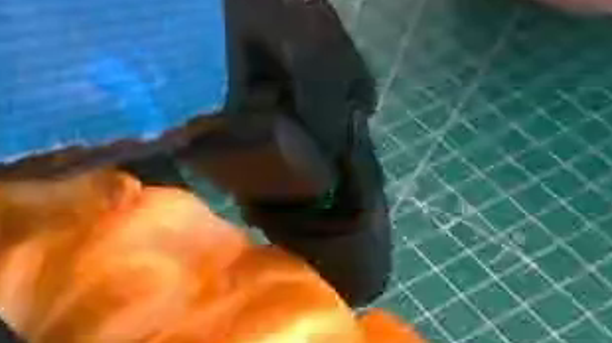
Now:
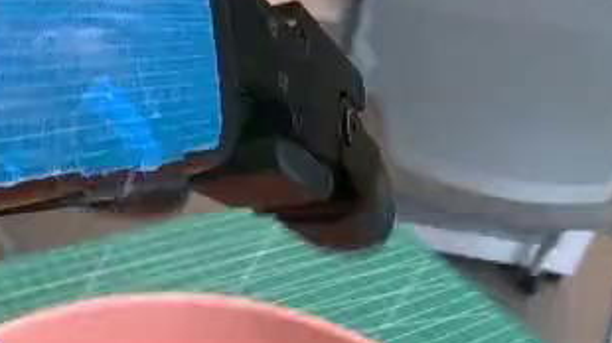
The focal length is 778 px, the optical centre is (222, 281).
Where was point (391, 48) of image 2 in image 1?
out of view
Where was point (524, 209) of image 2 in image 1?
out of view
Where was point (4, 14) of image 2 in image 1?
moved
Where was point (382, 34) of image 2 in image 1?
out of view
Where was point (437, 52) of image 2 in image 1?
out of view
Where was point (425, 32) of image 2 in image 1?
out of view
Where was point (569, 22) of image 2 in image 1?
out of view
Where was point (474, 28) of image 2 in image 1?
out of view
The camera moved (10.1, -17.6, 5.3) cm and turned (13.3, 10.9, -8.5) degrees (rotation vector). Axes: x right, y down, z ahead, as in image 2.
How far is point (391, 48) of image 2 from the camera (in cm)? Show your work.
Match in image 1: out of view, so can't triangulate
Depth by eye ≈ 93.2 cm
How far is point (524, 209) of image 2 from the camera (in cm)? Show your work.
Match in image 1: out of view, so can't triangulate
Depth by eye ≈ 105.7 cm
